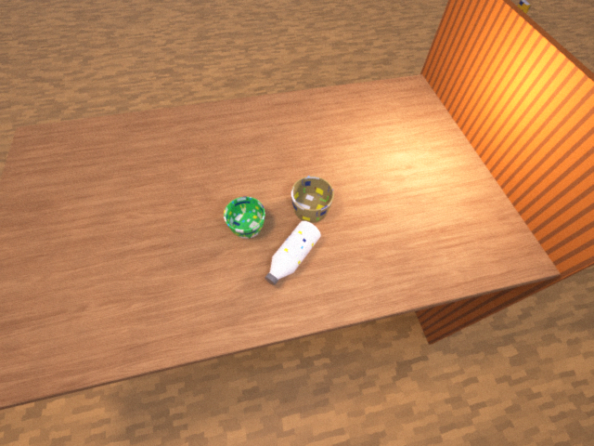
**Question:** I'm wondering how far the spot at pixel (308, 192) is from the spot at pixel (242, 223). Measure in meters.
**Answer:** 0.201 m

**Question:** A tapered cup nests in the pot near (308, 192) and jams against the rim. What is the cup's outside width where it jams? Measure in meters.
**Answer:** 0.103 m

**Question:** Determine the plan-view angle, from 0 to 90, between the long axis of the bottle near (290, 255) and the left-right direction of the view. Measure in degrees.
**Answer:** 55 degrees

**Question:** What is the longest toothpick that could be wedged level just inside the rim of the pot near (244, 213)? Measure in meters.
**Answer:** 0.096 m

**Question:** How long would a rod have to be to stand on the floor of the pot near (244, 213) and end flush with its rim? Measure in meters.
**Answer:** 0.056 m

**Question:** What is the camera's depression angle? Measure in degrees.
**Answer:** 59 degrees

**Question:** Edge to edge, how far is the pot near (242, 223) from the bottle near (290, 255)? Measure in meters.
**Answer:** 0.072 m

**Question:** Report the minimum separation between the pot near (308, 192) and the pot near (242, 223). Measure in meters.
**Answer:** 0.075 m

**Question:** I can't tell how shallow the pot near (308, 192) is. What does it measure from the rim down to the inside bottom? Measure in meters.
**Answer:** 0.064 m

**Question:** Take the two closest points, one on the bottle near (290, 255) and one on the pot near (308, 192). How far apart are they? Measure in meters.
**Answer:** 0.022 m

